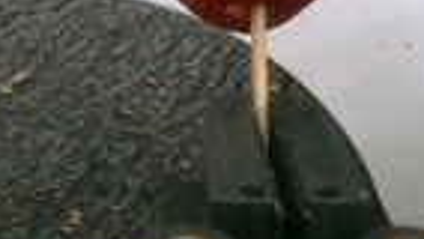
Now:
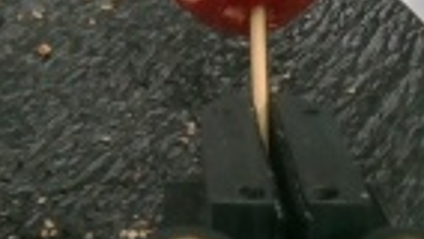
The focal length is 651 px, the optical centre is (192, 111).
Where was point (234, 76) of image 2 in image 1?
[131, 163]
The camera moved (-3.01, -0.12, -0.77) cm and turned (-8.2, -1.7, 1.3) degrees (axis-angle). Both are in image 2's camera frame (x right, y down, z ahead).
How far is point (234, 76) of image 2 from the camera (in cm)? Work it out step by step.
In image 1: (131, 163)
Lens distortion: small
Corrected for the turn = (131, 163) rotated by (8.2, 1.7, -1.3) degrees = (151, 71)
Parallax in x = 151 - 234 = -83 px
Pixels from centre = 151 - 192 = -41 px
Depth = (focal length * move right - pixels from centre * move ahead) / parallax = (651 * (-3.01) - (-41) * (-0.77)) / (-83) = (-1959.51 - 31.57) / (-83) = -1991.08 / (-83) = 24.0 cm
